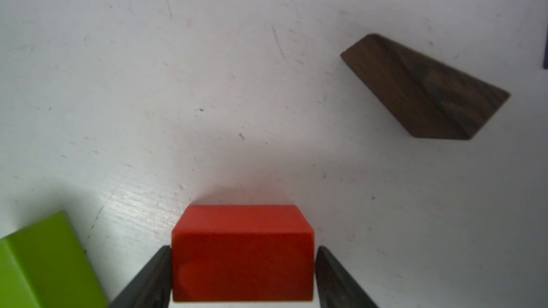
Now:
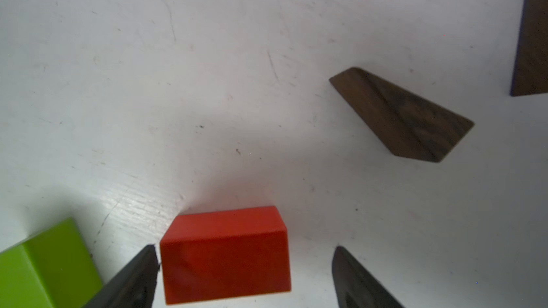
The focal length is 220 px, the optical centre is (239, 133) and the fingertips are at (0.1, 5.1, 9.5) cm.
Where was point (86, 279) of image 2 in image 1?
[80, 277]
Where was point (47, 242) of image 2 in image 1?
[34, 236]
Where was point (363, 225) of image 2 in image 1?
[380, 216]
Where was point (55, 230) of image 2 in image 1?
[44, 222]
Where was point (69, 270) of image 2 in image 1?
[59, 267]
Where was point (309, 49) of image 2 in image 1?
[317, 22]
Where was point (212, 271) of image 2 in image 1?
[226, 270]
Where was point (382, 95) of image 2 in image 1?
[403, 64]
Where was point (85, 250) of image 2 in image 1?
[78, 245]
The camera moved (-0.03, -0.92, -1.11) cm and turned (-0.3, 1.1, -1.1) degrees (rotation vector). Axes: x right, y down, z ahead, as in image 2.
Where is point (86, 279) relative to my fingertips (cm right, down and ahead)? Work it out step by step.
Same point in image 1: (80, 277)
Lens distortion: small
Without the rotation = (80, 277) rotated by (0.3, -1.1, 1.1) degrees = (71, 274)
Disparity in x = 71 - 86 = -15 px
Pixels from centre = 71 - 239 = -168 px
Depth = (focal length * move right - pixels from centre * move ahead) / disparity = (220 * (-0.03) - (-168) * (-1.11)) / (-15) = (-6.6 - 186.48) / (-15) = -193.08 / (-15) = 12.9 cm
Right of the camera ~ -9.0 cm
Down from the camera ~ 8.0 cm
From the fingertips = (right, down, depth) - fingertips = (-9.0, 8.0, 12.9) - (0.1, 5.1, 9.5) = (-9.1, 2.9, 3.4) cm
Between the fingers? no
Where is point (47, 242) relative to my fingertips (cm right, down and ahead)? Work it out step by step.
Same point in image 1: (34, 236)
Lens distortion: small
Without the rotation = (34, 236) rotated by (0.3, -1.1, 1.1) degrees = (24, 232)
Disparity in x = 24 - 47 = -23 px
Pixels from centre = 24 - 239 = -215 px
Depth = (focal length * move right - pixels from centre * move ahead) / disparity = (220 * (-0.03) - (-215) * (-1.11)) / (-23) = (-6.6 - 238.65) / (-23) = -245.25 / (-23) = 10.7 cm
Right of the camera ~ -9.4 cm
Down from the camera ~ 5.0 cm
From the fingertips = (right, down, depth) - fingertips = (-9.4, 5.0, 10.7) - (0.1, 5.1, 9.5) = (-9.5, -0.1, 1.2) cm
Between the fingers? no
